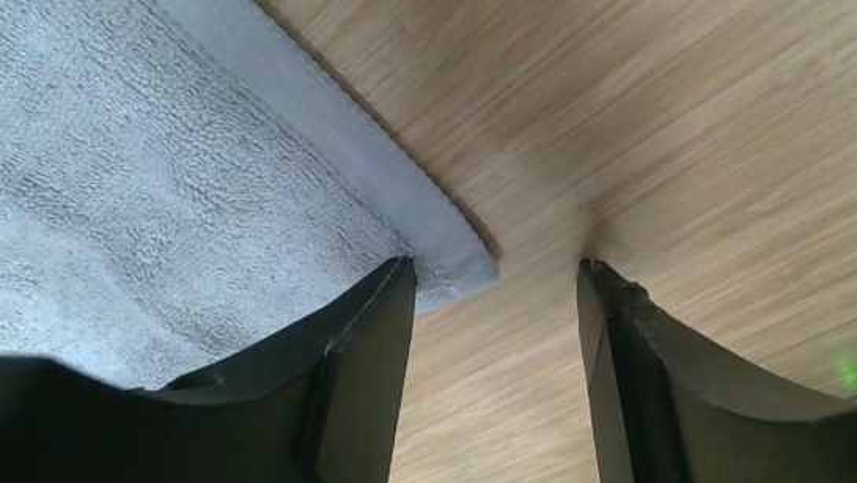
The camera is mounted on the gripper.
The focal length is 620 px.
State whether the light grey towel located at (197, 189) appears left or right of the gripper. left
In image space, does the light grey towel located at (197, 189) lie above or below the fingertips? above
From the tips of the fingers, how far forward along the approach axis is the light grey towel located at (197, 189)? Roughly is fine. approx. 0.01 meters
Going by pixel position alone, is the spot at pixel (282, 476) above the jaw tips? no
